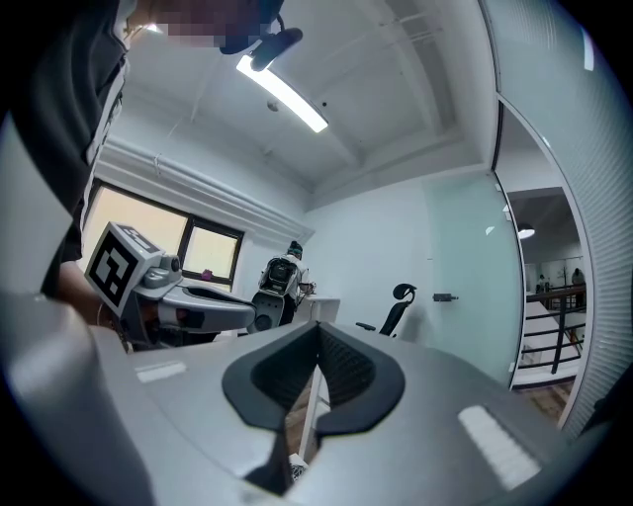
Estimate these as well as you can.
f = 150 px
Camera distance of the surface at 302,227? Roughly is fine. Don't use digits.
two hundred sixty-six centimetres
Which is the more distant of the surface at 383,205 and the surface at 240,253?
the surface at 240,253
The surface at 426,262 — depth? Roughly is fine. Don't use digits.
one hundred forty centimetres
